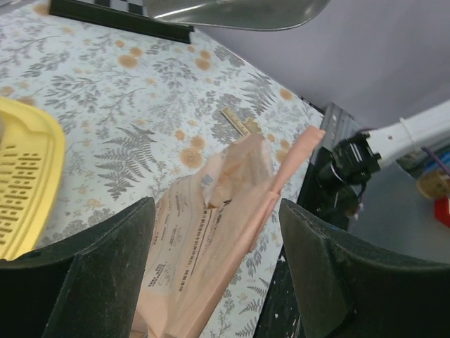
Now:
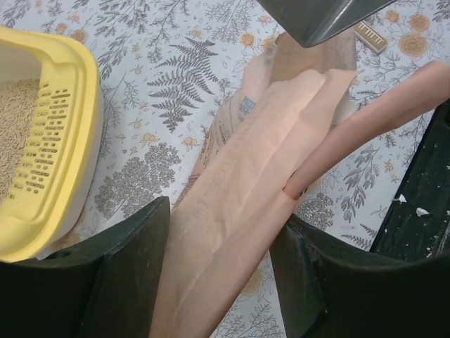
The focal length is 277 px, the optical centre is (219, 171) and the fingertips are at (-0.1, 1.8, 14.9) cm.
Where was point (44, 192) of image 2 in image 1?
[5, 247]
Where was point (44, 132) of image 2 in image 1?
[7, 189]
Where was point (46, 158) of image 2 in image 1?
[8, 214]
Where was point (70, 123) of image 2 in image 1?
[38, 184]
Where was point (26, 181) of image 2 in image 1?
out of view
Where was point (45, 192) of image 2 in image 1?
[6, 247]
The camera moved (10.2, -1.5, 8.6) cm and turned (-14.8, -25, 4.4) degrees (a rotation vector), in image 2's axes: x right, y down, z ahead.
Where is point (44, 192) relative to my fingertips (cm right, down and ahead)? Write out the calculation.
Same point in image 1: (5, 247)
Lens distortion: small
With the camera's turn undone = (5, 247) rotated by (14.8, 25, -4.4) degrees = (163, 174)
Parallax in x = 163 − 44 = 119 px
Pixels from centre = 163 − 219 = -56 px
Depth = (focal length × move right − pixels from centre × move ahead) / parallax = (277 × 10.2 − (-56) × 8.6) / 119 = (2825.4 − (-481.6)) / 119 = 3307 / 119 = 27.8 cm
Right of the camera ≈ -17.8 cm
Down from the camera ≈ 2.1 cm
From the fingertips = (right, down, depth) − fingertips = (-17.8, 2.1, 27.8) − (-0.1, 1.8, 14.9) = (-17.7, 0.3, 12.9) cm
Between the fingers? no
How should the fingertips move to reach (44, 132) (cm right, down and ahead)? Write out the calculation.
Same point in image 1: (7, 189)
Lens distortion: small
With the camera's turn undone = (7, 189) rotated by (14.8, 25, -4.4) degrees = (156, 128)
Parallax in x = 156 − 44 = 112 px
Pixels from centre = 156 − 219 = -63 px
Depth = (focal length × move right − pixels from centre × move ahead) / parallax = (277 × 10.2 − (-63) × 8.6) / 112 = (2825.4 − (-541.8)) / 112 = 3367.2 / 112 = 30.1 cm
Right of the camera ≈ -19.3 cm
Down from the camera ≈ -4.4 cm
From the fingertips = (right, down, depth) − fingertips = (-19.3, -4.4, 30.1) − (-0.1, 1.8, 14.9) = (-19.2, -6.2, 15.2) cm
Between the fingers? no
